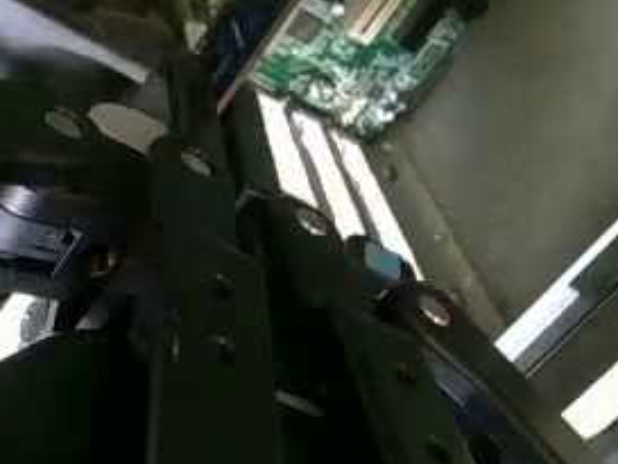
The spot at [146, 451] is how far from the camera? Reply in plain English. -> I'd say 69 mm.
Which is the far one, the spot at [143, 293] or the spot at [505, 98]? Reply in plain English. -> The spot at [505, 98], by depth.
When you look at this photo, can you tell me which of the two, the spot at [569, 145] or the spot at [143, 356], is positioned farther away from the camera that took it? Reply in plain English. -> The spot at [569, 145] is the more distant one.
